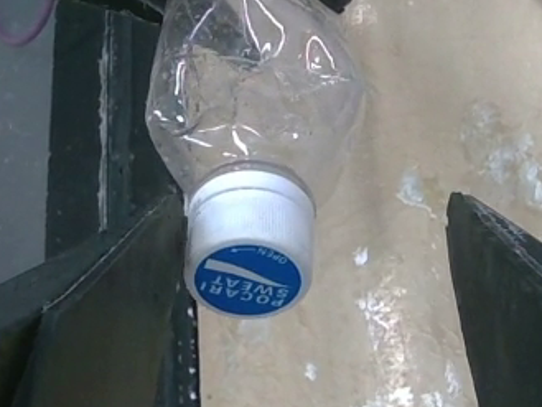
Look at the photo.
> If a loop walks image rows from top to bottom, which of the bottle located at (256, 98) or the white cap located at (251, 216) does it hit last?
the white cap
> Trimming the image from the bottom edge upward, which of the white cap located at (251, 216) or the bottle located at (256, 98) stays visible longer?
the bottle
